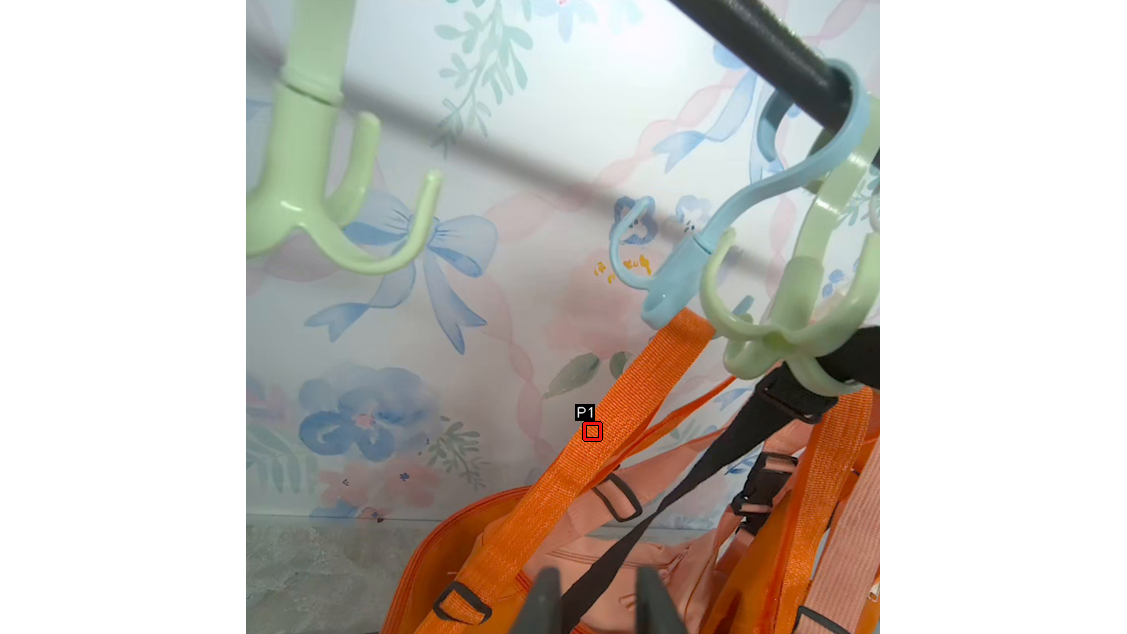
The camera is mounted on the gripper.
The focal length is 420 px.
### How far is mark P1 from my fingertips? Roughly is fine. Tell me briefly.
136 millimeters from the fingertips.

